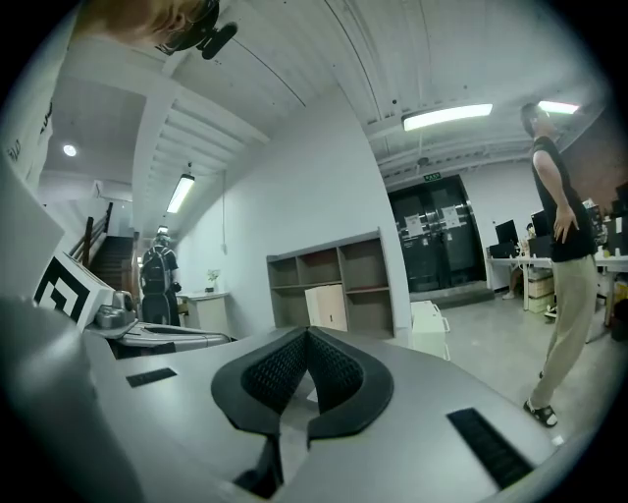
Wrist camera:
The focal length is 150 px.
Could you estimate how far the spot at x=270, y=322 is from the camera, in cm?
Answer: 127.9 cm.
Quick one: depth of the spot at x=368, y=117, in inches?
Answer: 55.5 in.
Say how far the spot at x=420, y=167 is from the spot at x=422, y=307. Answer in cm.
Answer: 247.8 cm.
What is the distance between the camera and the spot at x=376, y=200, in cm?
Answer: 87.3 cm.
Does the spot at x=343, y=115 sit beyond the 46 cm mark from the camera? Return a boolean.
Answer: True
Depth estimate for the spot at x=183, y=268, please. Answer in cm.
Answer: 278.2 cm.
